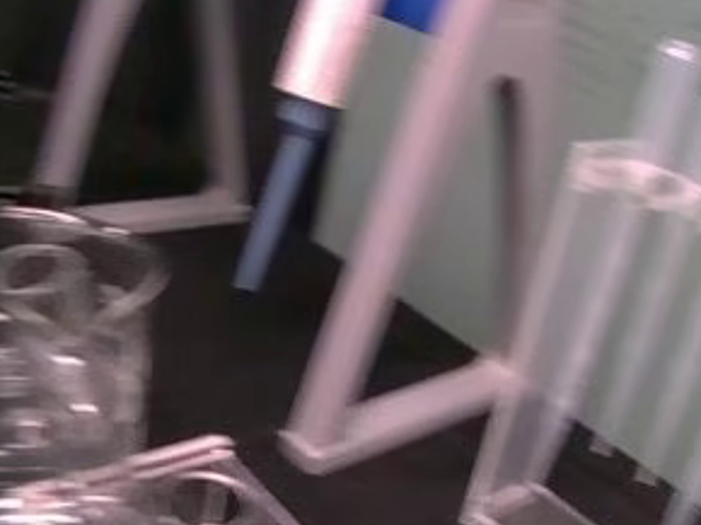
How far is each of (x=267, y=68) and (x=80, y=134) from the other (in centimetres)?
46.8

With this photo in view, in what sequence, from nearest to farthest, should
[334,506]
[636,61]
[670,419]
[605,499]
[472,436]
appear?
[670,419] → [334,506] → [605,499] → [472,436] → [636,61]

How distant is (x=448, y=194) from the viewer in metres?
1.032

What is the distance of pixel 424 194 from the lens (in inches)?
16.89

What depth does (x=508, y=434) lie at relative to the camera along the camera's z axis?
43.5cm

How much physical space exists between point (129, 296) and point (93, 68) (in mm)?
292

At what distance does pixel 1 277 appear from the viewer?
0.384m

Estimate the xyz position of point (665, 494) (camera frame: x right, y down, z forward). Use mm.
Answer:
(170, 125, 499)

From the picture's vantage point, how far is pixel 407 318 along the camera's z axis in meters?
0.650

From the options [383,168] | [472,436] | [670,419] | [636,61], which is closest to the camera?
[670,419]

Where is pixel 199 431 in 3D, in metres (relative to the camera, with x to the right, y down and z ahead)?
(-0.079, 0.089, 0.497)

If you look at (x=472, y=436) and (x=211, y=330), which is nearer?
(x=472, y=436)

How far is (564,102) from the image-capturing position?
2.976 feet

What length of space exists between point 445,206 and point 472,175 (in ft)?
0.180

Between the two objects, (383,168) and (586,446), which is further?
(383,168)

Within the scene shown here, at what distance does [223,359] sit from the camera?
0.565 metres

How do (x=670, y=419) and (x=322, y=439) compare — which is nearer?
(x=670, y=419)

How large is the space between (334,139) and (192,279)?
0.545 metres

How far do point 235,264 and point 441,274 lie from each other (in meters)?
0.426

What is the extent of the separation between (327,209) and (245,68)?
0.698 feet

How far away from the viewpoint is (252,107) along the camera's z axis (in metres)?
1.099

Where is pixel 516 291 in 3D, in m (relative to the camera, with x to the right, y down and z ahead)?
(0.092, 0.017, 0.527)

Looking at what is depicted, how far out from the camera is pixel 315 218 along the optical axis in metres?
1.210
